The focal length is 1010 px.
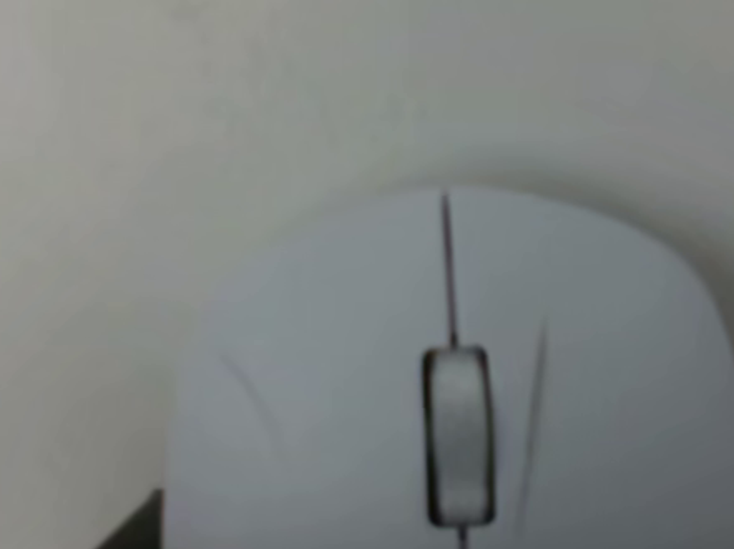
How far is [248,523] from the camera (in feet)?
0.310

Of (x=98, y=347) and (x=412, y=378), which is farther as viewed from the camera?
(x=98, y=347)

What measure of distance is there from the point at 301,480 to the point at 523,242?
0.031 metres

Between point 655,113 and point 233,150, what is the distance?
0.046 m

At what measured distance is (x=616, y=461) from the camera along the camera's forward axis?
0.094 m

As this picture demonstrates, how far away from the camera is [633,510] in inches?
3.67

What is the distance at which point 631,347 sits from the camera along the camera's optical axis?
0.318ft

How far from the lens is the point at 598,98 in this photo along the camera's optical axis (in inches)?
4.20

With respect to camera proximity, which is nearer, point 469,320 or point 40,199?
point 469,320

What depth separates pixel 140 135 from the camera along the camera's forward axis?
0.377 ft

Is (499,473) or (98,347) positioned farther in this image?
(98,347)

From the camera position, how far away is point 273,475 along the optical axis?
95mm

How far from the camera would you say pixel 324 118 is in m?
0.111

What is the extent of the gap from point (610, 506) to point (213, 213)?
0.055 m

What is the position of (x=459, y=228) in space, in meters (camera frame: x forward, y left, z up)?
(0.099, -0.009, 0.005)

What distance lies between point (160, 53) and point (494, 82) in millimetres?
36

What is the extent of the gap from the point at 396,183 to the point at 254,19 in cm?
2.3

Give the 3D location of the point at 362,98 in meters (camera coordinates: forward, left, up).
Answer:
(0.109, 0.000, 0.019)

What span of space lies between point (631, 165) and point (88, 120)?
0.196ft

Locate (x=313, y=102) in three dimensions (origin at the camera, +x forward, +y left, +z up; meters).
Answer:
(0.111, 0.006, 0.019)

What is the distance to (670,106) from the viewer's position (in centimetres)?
10.7
